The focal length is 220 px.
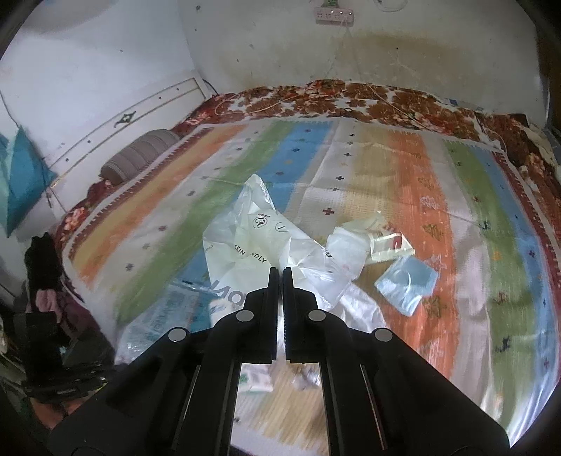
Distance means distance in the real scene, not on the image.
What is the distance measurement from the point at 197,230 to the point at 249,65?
1.12 metres

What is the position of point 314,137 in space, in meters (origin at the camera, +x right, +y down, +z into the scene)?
(0.108, -0.257, 0.615)

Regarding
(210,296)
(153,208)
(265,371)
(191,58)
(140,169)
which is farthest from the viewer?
(191,58)

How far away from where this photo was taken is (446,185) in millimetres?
374

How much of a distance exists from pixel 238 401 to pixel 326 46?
4.117 ft

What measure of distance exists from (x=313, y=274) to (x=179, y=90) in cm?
143.8

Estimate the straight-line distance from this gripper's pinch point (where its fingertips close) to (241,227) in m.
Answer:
0.06

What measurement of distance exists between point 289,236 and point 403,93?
99.7cm

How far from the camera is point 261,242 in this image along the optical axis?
15.1cm

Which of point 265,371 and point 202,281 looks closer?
point 265,371

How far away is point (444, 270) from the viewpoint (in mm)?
249

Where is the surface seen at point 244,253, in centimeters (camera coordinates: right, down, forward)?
(-2.6, 2.4, 15.8)

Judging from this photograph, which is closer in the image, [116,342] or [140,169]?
[116,342]

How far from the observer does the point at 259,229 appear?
0.15m

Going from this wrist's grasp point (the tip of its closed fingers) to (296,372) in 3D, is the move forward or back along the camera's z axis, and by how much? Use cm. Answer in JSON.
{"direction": "forward", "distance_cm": 7.0}

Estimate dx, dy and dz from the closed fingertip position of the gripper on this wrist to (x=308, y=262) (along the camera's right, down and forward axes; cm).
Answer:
(1.9, -1.0, 1.0)

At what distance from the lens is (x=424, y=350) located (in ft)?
0.59

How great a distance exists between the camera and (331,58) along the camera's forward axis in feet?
2.68

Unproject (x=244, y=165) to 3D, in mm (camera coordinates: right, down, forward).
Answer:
(-91, -151, 562)

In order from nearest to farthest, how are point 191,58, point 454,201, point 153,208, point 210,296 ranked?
point 210,296 → point 454,201 → point 153,208 → point 191,58

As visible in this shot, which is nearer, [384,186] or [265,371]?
[265,371]

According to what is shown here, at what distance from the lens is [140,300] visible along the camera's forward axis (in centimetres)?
30.2

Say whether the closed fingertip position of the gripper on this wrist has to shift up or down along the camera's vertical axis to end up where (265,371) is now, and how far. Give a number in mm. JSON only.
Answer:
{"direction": "down", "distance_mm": 135}

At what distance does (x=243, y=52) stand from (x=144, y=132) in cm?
72.8

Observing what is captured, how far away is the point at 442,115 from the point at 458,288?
2.490ft

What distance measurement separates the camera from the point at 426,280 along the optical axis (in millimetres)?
223

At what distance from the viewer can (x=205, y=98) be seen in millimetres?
1235
